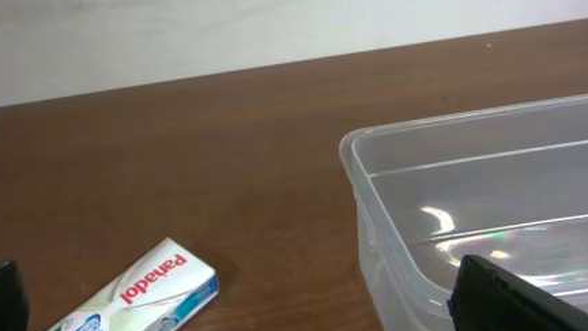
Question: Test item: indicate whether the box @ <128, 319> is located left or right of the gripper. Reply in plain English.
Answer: Measured against the claw, the box @ <128, 319> lies left.

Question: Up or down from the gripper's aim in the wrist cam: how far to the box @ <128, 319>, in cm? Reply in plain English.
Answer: The vertical component of the box @ <128, 319>'s offset from the gripper axis, in the wrist image, is 14.1 cm down.

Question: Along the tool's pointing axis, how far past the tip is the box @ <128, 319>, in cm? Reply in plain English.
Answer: Along the tool axis, the box @ <128, 319> sits beyond the tool tip by 10.9 cm.

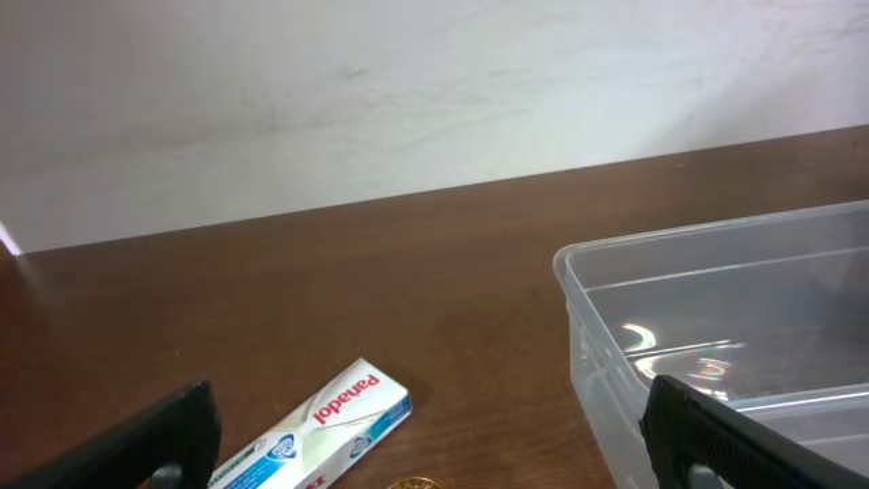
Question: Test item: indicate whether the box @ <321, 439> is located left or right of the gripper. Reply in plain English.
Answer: Measured against the claw, the box @ <321, 439> lies left.

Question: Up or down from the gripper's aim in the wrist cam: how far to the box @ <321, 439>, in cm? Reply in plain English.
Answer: The vertical component of the box @ <321, 439>'s offset from the gripper axis, in the wrist image, is 14.1 cm down.

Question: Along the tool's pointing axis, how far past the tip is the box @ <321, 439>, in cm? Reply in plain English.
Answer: Along the tool axis, the box @ <321, 439> sits beyond the tool tip by 10.9 cm.

